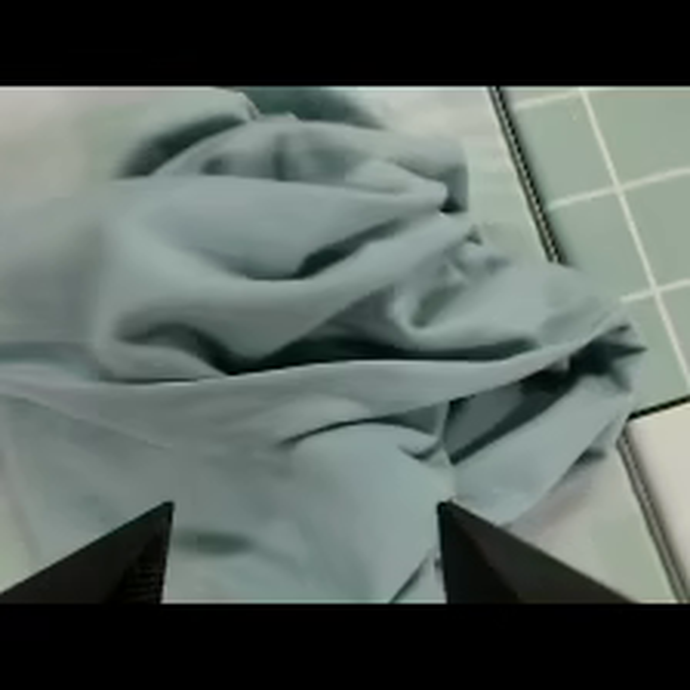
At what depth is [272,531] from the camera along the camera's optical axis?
30.3 centimetres

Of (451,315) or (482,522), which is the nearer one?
(482,522)

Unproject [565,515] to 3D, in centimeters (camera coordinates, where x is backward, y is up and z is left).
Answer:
(-30.9, -5.8, -11.6)

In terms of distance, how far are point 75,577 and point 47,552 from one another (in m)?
0.174

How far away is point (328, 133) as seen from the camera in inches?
12.31

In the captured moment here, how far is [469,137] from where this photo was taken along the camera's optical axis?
33.1 centimetres

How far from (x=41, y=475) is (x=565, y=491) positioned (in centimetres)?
22.9

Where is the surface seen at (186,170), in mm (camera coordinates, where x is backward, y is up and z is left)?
(-313, 94, 50)

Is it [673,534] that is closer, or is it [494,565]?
[494,565]

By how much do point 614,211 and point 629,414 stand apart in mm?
95

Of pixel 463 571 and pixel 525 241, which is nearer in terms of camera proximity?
pixel 463 571

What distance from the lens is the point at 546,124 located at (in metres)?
0.333

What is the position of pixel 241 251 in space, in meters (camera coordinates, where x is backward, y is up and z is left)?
(-0.291, 0.055, 0.024)

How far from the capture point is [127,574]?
155 mm

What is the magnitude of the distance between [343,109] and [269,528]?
0.195 m

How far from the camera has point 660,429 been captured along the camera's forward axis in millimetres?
314

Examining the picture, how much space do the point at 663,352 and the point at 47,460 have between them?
0.909 feet

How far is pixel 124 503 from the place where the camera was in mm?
303

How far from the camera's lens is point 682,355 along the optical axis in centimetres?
31.8

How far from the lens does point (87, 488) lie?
11.96 inches

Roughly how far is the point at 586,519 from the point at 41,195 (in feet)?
0.926
